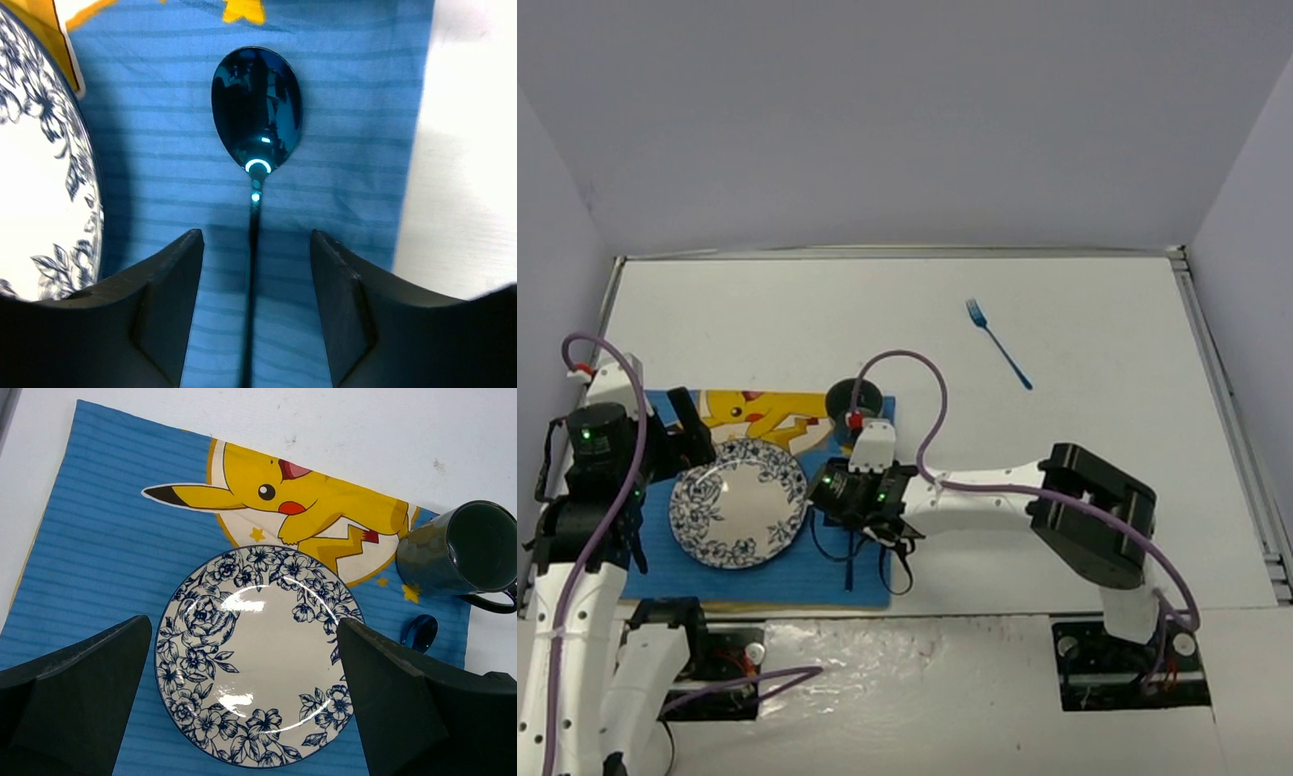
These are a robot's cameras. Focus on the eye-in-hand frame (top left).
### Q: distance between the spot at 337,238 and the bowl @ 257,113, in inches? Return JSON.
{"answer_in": 2.6}

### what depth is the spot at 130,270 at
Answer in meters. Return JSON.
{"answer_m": 0.094}

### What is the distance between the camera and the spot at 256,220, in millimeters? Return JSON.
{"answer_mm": 152}

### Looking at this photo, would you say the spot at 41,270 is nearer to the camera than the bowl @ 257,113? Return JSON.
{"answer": false}

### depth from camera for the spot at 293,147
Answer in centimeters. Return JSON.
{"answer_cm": 13.8}

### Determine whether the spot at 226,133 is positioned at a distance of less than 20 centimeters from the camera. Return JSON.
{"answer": true}

